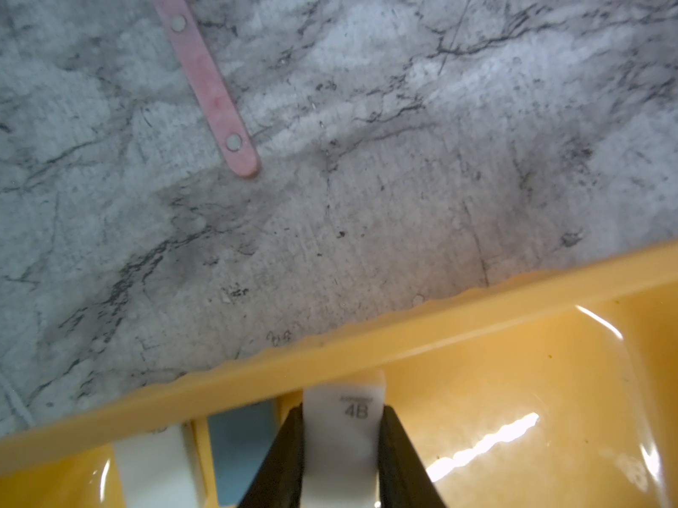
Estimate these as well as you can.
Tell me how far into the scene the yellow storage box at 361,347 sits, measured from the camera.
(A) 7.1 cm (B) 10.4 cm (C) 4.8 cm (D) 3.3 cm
C
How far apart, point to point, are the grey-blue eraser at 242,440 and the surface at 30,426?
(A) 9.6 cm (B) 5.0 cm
A
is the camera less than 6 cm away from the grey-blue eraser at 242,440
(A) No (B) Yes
A
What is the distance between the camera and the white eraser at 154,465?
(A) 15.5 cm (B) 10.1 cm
B
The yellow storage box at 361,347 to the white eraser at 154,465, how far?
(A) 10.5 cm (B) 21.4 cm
A
